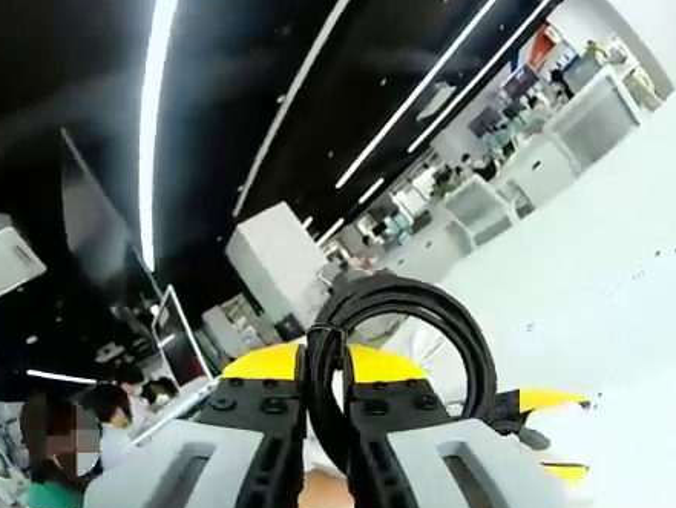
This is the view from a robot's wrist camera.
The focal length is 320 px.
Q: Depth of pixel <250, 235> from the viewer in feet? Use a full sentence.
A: The z-distance from the camera to pixel <250, 235> is 15.9ft.
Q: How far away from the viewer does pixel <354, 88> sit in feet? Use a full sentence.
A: Pixel <354, 88> is at a depth of 11.4ft.
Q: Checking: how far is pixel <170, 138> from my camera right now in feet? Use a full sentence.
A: From the viewpoint of this photo, pixel <170, 138> is 8.1ft away.
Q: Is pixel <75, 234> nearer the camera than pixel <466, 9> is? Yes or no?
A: yes
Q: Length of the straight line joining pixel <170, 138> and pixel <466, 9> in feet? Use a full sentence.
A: The distance of pixel <170, 138> from pixel <466, 9> is about 12.7ft.
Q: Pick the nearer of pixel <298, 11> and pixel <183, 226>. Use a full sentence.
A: From the camera's viewpoint, the closer of pixel <298, 11> and pixel <183, 226> is pixel <298, 11>.
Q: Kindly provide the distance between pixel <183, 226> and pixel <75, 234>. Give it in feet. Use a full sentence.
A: Between pixel <183, 226> and pixel <75, 234>, the distance is 11.0ft.
